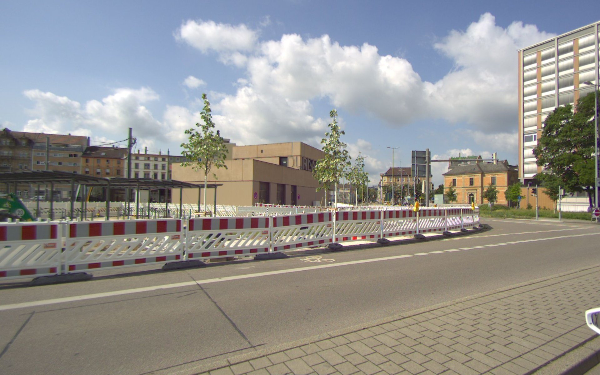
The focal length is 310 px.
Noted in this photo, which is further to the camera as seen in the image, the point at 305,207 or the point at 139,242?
the point at 305,207

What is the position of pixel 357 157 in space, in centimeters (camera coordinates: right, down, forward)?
(518, -288, 2867)

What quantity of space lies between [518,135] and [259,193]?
75.7m

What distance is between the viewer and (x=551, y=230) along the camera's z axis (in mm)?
14356

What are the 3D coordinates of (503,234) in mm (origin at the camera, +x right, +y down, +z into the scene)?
(8324, 1768, 12724)

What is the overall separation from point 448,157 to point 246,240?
2472 centimetres

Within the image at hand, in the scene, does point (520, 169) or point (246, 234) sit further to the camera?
point (520, 169)

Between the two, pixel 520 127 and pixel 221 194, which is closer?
pixel 221 194

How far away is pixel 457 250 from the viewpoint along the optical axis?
8.71m

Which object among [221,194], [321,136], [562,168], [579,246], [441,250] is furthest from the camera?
[562,168]

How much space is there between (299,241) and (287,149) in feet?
85.3

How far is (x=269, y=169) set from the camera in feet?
91.4

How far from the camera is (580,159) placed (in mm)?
42866

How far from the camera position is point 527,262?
6.89 m

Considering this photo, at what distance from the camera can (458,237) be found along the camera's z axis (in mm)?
11949

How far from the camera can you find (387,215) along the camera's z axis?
10854mm

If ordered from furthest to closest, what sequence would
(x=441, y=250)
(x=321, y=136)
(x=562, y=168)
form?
(x=562, y=168) > (x=321, y=136) > (x=441, y=250)

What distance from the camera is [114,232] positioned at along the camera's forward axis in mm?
6227

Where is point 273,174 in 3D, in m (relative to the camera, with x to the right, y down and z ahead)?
(-2.68, -1.35, 28.38)

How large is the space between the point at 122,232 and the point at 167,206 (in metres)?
19.1

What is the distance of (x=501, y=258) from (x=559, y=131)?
166 ft

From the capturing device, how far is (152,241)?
9.80 meters

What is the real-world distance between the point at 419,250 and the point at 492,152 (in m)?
27.5
